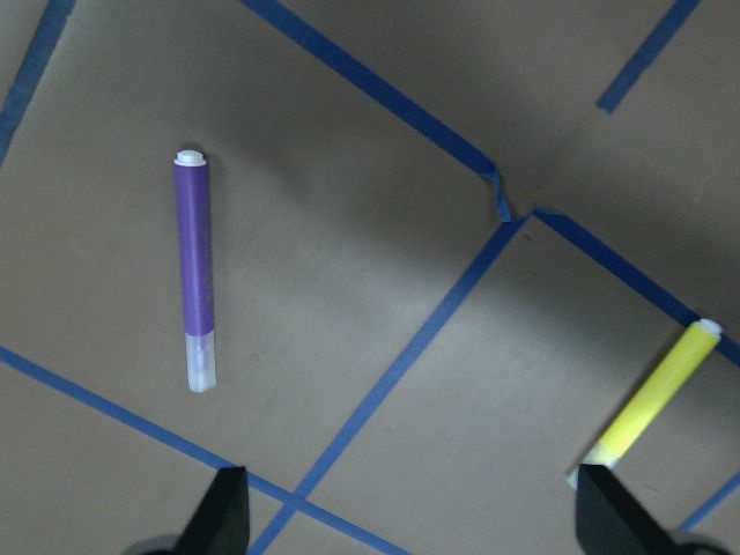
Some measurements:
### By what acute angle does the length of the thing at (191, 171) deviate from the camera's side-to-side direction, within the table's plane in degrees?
86

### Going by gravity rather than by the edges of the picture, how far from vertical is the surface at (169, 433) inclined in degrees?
90

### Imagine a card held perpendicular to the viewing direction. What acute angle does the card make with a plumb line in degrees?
69

